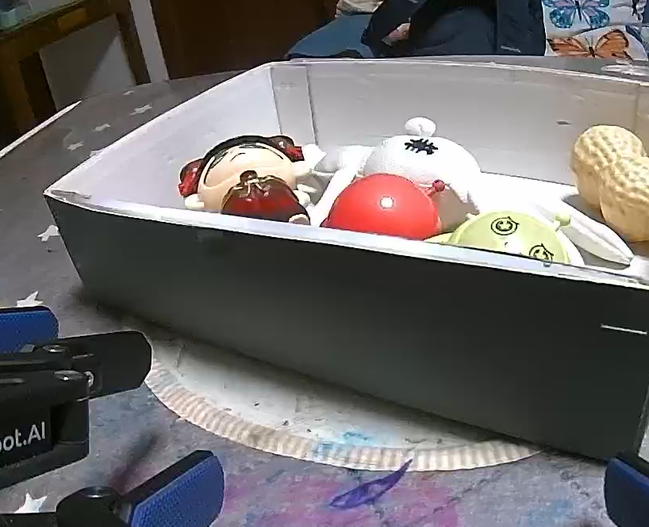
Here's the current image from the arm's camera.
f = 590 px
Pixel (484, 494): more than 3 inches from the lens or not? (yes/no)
Yes.
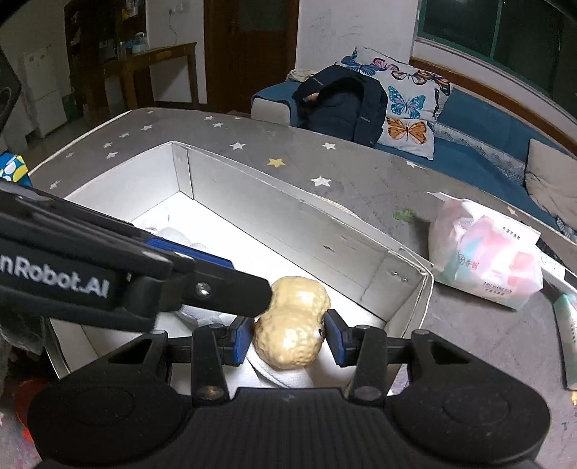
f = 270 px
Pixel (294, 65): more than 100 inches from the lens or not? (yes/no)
No.
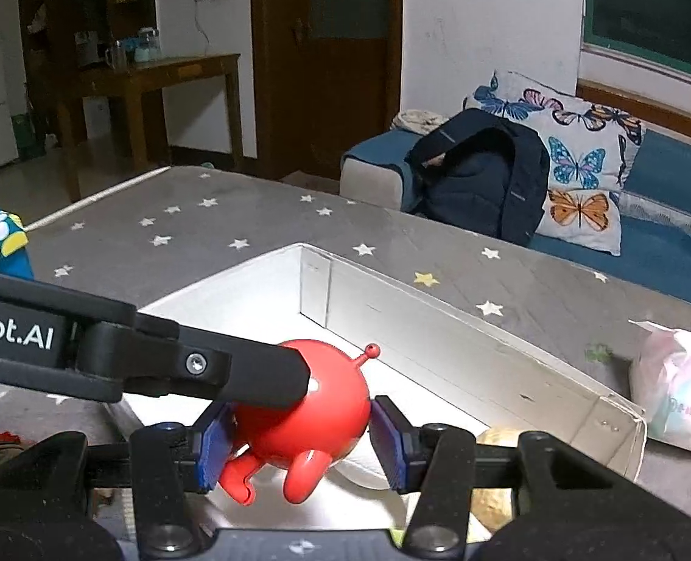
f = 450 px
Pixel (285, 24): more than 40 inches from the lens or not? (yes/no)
Yes.
